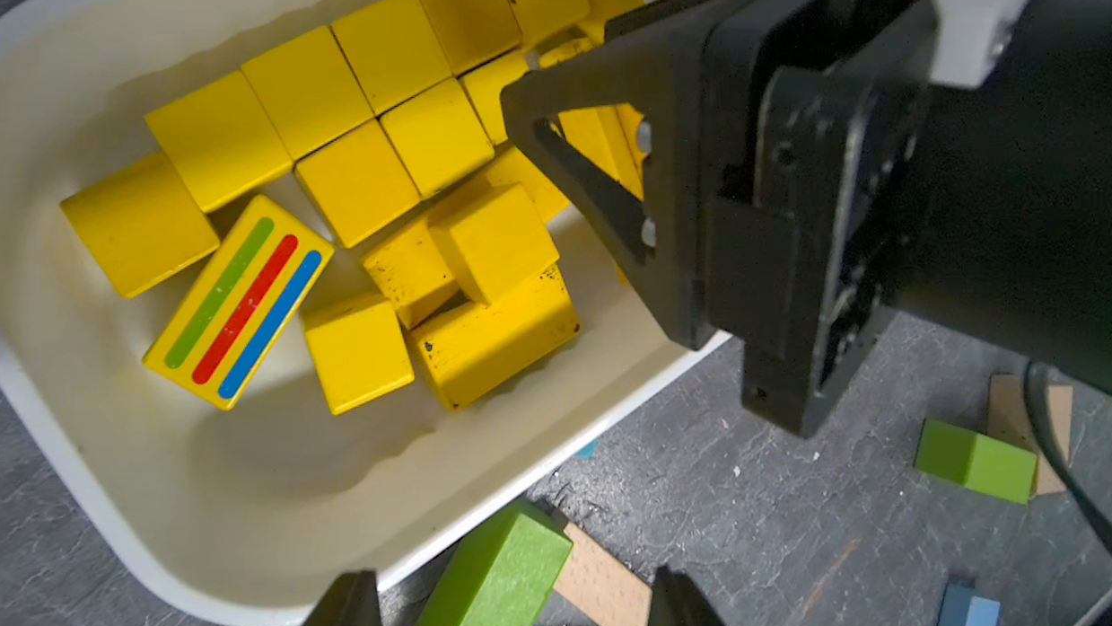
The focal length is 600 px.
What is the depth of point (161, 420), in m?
0.189
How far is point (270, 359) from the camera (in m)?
0.213
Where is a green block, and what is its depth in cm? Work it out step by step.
Pixel: (497, 583)
Edge pixels: (446, 570), (536, 620)
Span in pixels = √((536 - 446)² + (620 - 570)²) = 103 px
Actual span ≈ 3.8 cm
Distance = focal length × actual span / span in pixels = 600 × 3.8 / 103 = 22.1 cm
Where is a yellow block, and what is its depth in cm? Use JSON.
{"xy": [138, 220], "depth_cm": 17.1}
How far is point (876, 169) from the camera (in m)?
0.088
